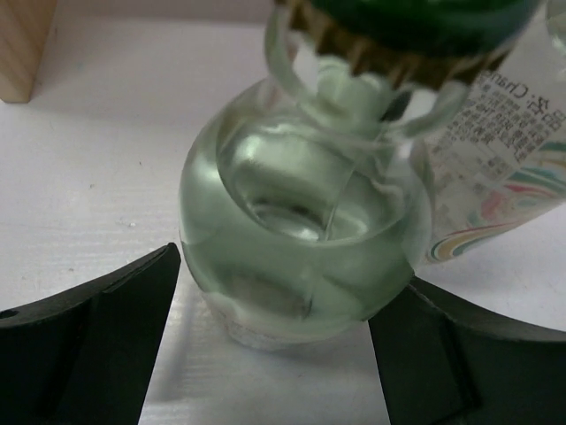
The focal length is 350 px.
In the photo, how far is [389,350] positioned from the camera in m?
0.11

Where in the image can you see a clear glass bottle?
(301, 240)

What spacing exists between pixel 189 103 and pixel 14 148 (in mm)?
106

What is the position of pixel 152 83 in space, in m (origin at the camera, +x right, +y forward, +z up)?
(-0.087, 0.232, 0.089)

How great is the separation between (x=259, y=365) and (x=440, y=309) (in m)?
0.11

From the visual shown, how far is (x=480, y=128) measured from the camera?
0.344 feet

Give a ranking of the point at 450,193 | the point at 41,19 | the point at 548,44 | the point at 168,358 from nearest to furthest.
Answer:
the point at 548,44
the point at 450,193
the point at 168,358
the point at 41,19

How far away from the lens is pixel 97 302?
87mm

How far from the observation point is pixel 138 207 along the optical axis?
0.20 meters

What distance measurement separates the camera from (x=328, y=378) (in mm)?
173

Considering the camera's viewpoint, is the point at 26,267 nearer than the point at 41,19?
Yes

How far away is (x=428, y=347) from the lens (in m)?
0.08

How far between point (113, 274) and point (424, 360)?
0.303ft

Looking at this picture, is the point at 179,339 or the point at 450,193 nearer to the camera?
the point at 450,193

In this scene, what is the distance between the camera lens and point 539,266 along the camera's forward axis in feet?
0.70

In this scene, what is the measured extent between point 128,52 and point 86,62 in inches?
1.12

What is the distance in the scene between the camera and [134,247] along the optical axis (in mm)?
187

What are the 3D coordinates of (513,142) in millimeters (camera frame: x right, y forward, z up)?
(67, 99, 21)
